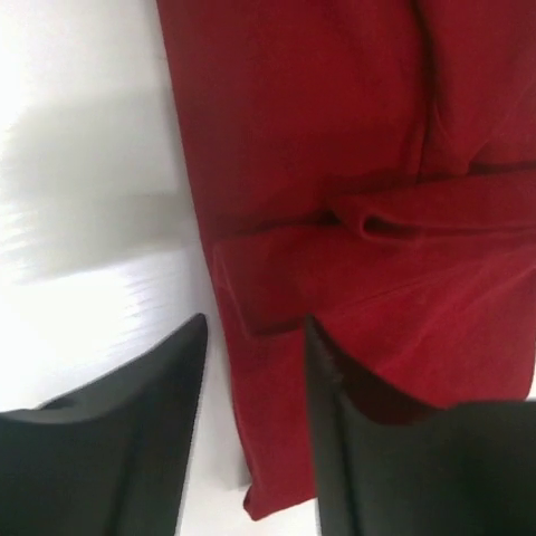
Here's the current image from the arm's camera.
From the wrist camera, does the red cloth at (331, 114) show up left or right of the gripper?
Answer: Right, no doubt.
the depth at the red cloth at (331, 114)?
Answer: 6.5 inches or so.
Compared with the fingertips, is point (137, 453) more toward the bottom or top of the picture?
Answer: Point (137, 453) is nearer the bottom of the picture than the fingertips.
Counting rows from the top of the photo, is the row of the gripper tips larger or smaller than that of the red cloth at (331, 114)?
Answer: The row number is larger for the gripper tips.
